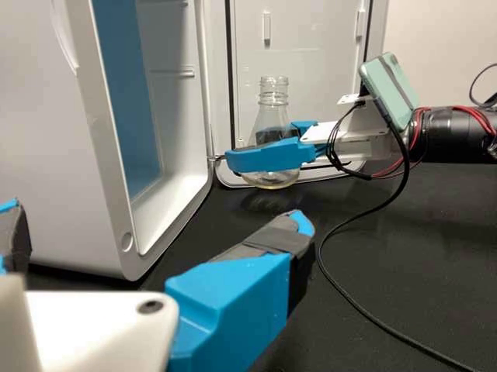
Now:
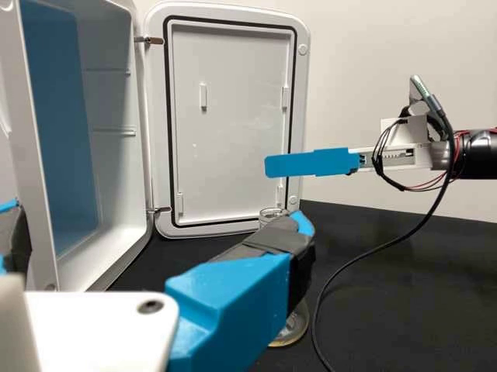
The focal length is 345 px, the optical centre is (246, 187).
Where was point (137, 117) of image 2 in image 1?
[195, 55]
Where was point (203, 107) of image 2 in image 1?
[266, 40]
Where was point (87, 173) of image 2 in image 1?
[146, 119]
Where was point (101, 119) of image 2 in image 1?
[158, 59]
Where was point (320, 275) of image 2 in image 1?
[399, 227]
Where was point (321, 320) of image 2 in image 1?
[408, 275]
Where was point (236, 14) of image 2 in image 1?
out of view
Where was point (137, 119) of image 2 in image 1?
[196, 58]
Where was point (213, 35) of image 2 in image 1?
out of view
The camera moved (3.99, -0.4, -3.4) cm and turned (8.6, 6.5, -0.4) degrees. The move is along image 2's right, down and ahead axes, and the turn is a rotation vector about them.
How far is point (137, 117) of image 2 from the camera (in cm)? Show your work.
Same point in image 1: (195, 55)
Lens distortion: small
Without the rotation = (195, 55) rotated by (-8.6, -6.5, 0.4) degrees = (158, 109)
Parallax in x = 158 - 137 = 21 px
Pixels from centre = 158 - 246 = -88 px
Depth = (focal length * move right - pixels from centre * move ahead) / parallax = (345 * 3.99 - (-88) * (-3.4)) / 21 = (1376.55 - 299.2) / 21 = 1077.35 / 21 = 51.3 cm
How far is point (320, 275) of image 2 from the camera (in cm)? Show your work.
Same point in image 1: (399, 227)
Lens distortion: small
Without the rotation = (399, 227) rotated by (-8.6, -6.5, 0.4) degrees = (357, 279)
Parallax in x = 357 - 320 = 37 px
Pixels from centre = 357 - 246 = 111 px
Depth = (focal length * move right - pixels from centre * move ahead) / parallax = (345 * 3.99 - 111 * (-3.4)) / 37 = (1376.55 - (-377.4)) / 37 = 1753.95 / 37 = 47.4 cm
